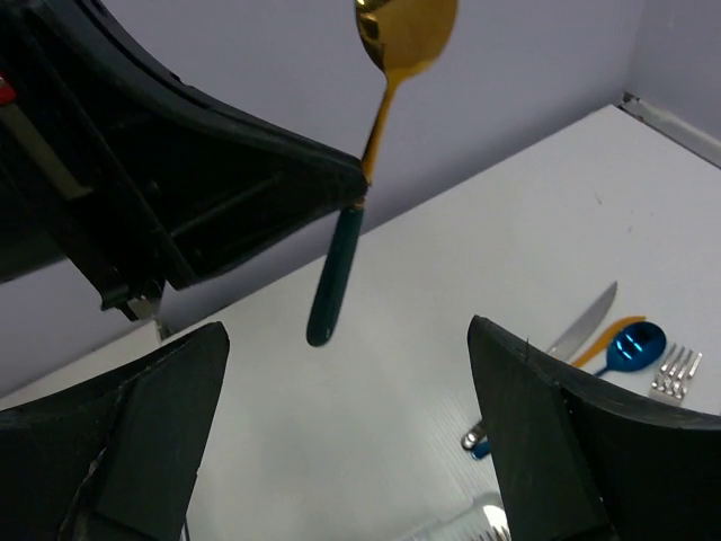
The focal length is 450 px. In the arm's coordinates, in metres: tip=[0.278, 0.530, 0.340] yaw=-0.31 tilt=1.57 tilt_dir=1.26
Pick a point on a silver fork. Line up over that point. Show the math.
Silver fork: pixel (679, 365)
Where the gripper would land: (439, 519)
Offset right in the image ~ 0.233 m
Offset up in the image ~ 0.109 m
Image right, in the arm's axes = (cos(yaw), sin(yaw)) = (cos(-0.31), sin(-0.31)) = (0.952, -0.305)
Image up, in the arm's axes = (-sin(yaw), cos(yaw)) = (0.305, 0.952)
Move = offset right * image right + offset up * image up = 0.233 * (0.952, -0.305) + 0.109 * (0.305, 0.952) = (0.255, 0.033) m
Goal = tip + move = (0.278, 0.530) + (0.255, 0.033) = (0.533, 0.563) m
Distance to move = sqrt(0.255**2 + 0.033**2) = 0.257 m
Lined up to begin with (within 0.02 m)? 0.257 >= 0.02, so no
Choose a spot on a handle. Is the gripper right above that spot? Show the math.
Handle: pixel (339, 262)
Where the gripper would land: (439, 519)
Offset right in the image ~ -0.012 m
Offset up in the image ~ 0.057 m
Image right, in the arm's axes = (cos(yaw), sin(yaw)) = (cos(-0.31), sin(-0.31)) = (0.952, -0.305)
Image up, in the arm's axes = (-sin(yaw), cos(yaw)) = (0.305, 0.952)
Move = offset right * image right + offset up * image up = -0.012 * (0.952, -0.305) + 0.057 * (0.305, 0.952) = (0.006, 0.058) m
Goal = tip + move = (0.278, 0.530) + (0.006, 0.058) = (0.284, 0.588) m
Distance to move = sqrt(0.006**2 + 0.058**2) = 0.058 m
Lined up (within 0.02 m)? 0.058 >= 0.02, so no
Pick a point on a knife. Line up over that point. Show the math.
Knife: pixel (567, 344)
Where the gripper would land: (439, 519)
Offset right in the image ~ 0.145 m
Offset up in the image ~ 0.145 m
Image right, in the arm's axes = (cos(yaw), sin(yaw)) = (cos(-0.31), sin(-0.31)) = (0.952, -0.305)
Image up, in the arm's axes = (-sin(yaw), cos(yaw)) = (0.305, 0.952)
Move = offset right * image right + offset up * image up = 0.145 * (0.952, -0.305) + 0.145 * (0.305, 0.952) = (0.182, 0.094) m
Goal = tip + move = (0.278, 0.530) + (0.182, 0.094) = (0.460, 0.624) m
Distance to move = sqrt(0.182**2 + 0.094**2) = 0.205 m
Lined up to begin with (within 0.02 m)? 0.205 >= 0.02, so no
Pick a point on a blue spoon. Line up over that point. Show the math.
Blue spoon: pixel (637, 346)
Where the gripper would land: (439, 519)
Offset right in the image ~ 0.198 m
Offset up in the image ~ 0.124 m
Image right, in the arm's axes = (cos(yaw), sin(yaw)) = (cos(-0.31), sin(-0.31)) = (0.952, -0.305)
Image up, in the arm's axes = (-sin(yaw), cos(yaw)) = (0.305, 0.952)
Move = offset right * image right + offset up * image up = 0.198 * (0.952, -0.305) + 0.124 * (0.305, 0.952) = (0.226, 0.058) m
Goal = tip + move = (0.278, 0.530) + (0.226, 0.058) = (0.504, 0.588) m
Distance to move = sqrt(0.226**2 + 0.058**2) = 0.233 m
Lined up to begin with (within 0.02 m)? 0.233 >= 0.02, so no
